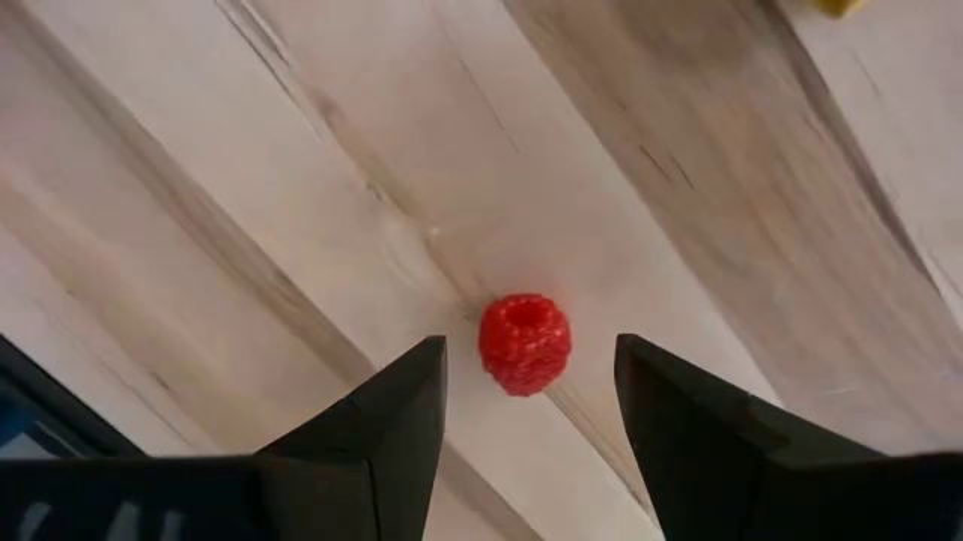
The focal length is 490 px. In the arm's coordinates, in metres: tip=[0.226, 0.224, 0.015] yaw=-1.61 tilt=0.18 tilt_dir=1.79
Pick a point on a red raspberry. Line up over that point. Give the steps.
Red raspberry: at (525, 344)
Going straight down, the gripper lands at: (541, 333)
Offset right in the picture ≈ -0.004 m
Offset up in the picture ≈ -0.002 m
Picture right, in the arm's axes = (cos(yaw), sin(yaw)) = (cos(-1.61), sin(-1.61)) = (-0.039, -0.999)
Picture up, in the arm's axes = (-sin(yaw), cos(yaw)) = (0.999, -0.039)
Move = offset right × picture right + offset up × picture up = -0.004 × (-0.039, -0.999) + (-0.002) × (0.999, -0.039) = (-0.002, 0.004) m
New position = tip + move = (0.226, 0.224) + (-0.002, 0.004) = (0.224, 0.228) m
Length of the move = √((-0.002)² + 0.004²) = 0.004 m
Lined up already (within 0.02 m)? 0.004 < 0.02, so yes
